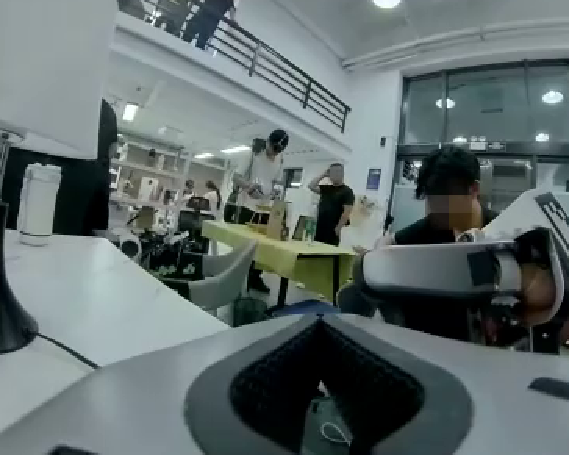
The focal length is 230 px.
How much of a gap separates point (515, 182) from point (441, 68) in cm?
261.3

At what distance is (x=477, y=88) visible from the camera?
3.001 meters

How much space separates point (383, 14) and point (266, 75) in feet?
8.815

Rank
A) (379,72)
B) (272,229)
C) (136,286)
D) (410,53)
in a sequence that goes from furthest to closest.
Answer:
(379,72)
(410,53)
(272,229)
(136,286)

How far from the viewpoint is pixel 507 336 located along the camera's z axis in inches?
4.47

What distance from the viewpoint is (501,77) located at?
2663 millimetres

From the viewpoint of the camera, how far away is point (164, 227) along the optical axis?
295.8 centimetres

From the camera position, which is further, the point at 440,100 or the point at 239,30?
the point at 440,100

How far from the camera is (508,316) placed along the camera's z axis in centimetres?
12.0

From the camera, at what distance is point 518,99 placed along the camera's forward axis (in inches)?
98.05

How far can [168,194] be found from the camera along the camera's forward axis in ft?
9.852

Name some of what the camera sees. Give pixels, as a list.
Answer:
- lamp (11,75)

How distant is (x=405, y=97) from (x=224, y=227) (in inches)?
178.56

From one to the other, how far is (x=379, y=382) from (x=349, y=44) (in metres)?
5.835

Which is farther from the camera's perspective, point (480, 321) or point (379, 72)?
point (379, 72)

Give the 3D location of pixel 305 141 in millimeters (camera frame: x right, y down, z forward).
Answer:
(371, -1600, 4195)

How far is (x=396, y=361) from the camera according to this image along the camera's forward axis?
6.4 cm

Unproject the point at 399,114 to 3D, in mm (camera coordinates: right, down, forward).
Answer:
(2230, -2211, 3971)
